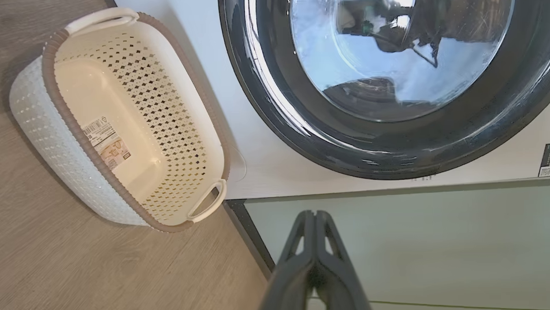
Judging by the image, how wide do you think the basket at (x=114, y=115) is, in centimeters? Roughly 23.8 cm.
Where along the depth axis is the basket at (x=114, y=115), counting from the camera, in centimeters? Looks like 48.0 cm.
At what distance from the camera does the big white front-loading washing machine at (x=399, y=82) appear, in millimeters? Roughly 444 mm from the viewpoint.
